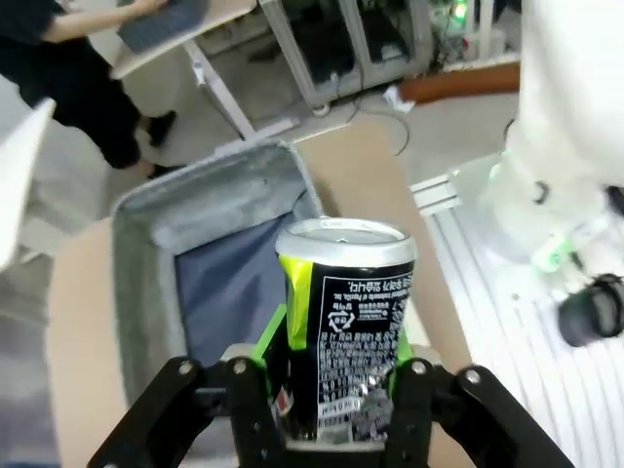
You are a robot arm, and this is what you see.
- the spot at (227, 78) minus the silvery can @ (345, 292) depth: 1849 mm
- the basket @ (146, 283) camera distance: 385 mm
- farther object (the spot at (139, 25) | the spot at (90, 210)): the spot at (90, 210)
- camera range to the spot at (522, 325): 422 mm
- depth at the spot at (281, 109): 1711 mm
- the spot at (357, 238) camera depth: 111 mm
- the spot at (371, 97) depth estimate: 1588 mm
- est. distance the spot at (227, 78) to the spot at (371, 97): 924 mm
